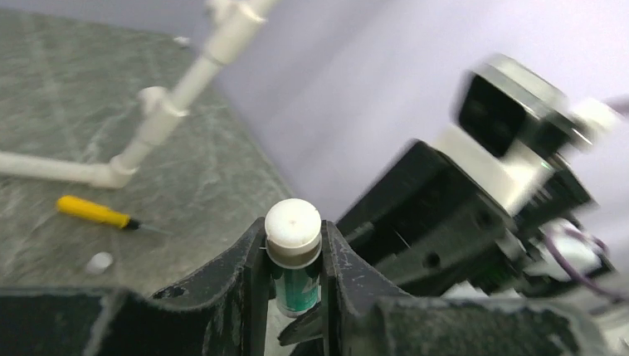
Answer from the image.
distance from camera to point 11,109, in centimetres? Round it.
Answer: 47 cm
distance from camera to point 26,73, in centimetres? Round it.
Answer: 52 cm
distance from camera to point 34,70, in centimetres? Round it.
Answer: 53 cm
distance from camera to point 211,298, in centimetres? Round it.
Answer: 7 cm
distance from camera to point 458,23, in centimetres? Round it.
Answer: 68 cm
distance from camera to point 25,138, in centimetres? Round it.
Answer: 46 cm
